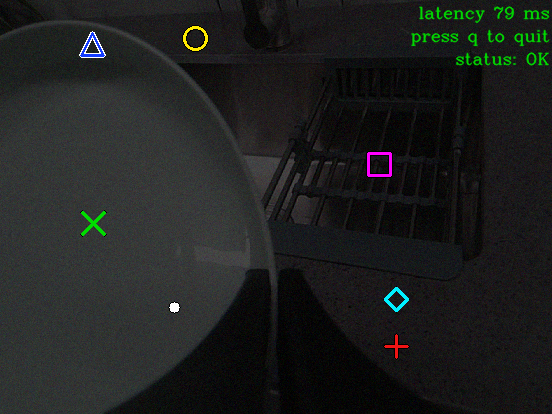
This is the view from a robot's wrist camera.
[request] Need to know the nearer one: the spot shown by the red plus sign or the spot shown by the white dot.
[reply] spot shown by the white dot
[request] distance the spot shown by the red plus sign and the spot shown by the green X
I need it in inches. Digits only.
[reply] 8.3
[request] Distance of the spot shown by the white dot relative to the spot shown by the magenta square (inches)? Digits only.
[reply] 17.1
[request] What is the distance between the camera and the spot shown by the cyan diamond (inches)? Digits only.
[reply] 12.2
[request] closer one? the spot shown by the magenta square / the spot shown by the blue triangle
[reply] spot shown by the blue triangle
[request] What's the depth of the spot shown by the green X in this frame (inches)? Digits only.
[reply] 6.2
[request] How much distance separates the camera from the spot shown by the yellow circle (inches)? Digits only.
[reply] 29.5
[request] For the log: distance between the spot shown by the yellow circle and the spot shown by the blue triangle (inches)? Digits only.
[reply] 25.2
